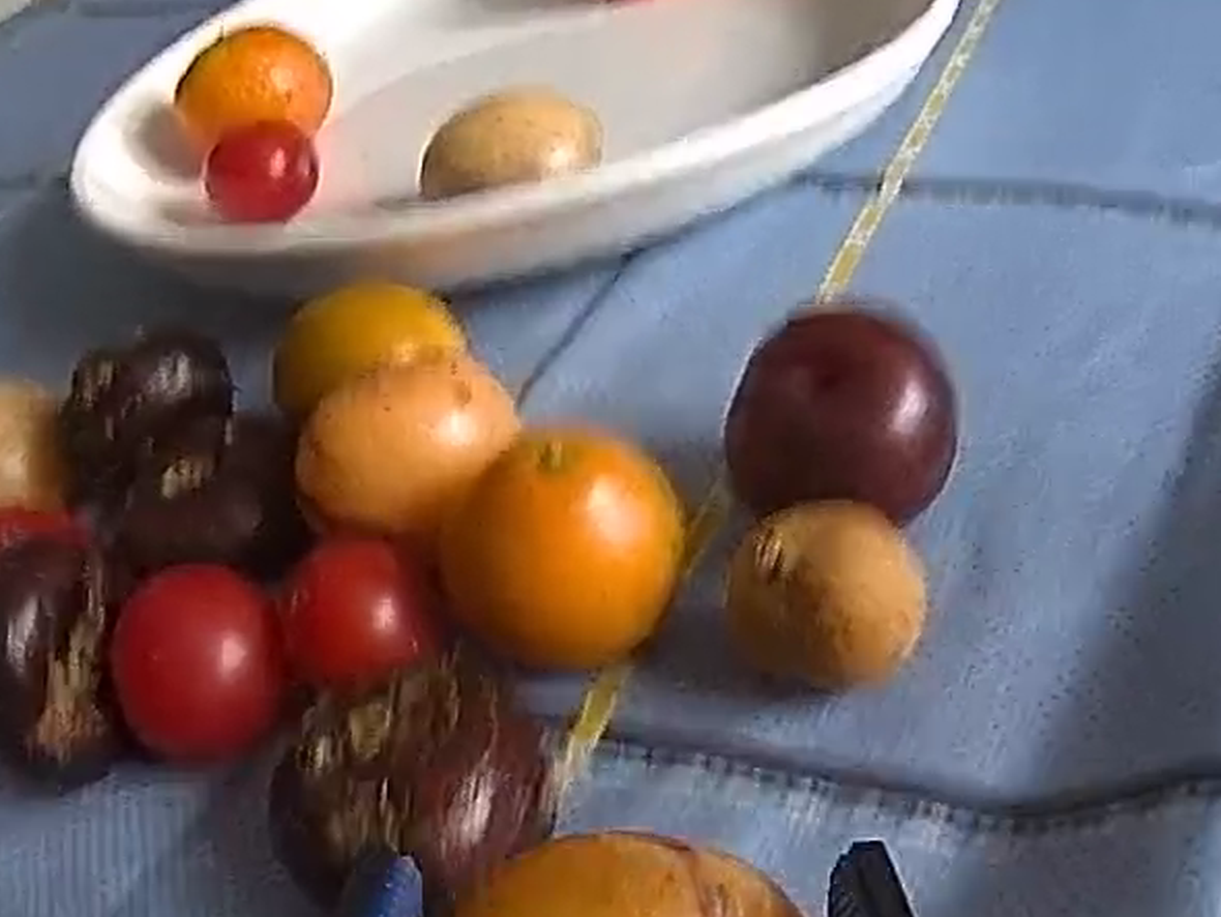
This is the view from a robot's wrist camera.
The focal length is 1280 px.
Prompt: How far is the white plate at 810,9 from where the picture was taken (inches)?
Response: About 14.2 inches.

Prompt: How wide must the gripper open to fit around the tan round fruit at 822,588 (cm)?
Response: About 2.9 centimeters across.

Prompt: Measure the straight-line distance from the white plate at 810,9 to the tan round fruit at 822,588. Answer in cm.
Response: Approximately 25.1 centimeters.

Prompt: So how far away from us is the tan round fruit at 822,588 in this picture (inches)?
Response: Somewhere near 7.0 inches.

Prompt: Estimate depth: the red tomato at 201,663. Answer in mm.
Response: It's about 194 millimeters away.

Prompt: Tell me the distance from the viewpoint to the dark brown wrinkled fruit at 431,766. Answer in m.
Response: It's about 0.170 meters away.

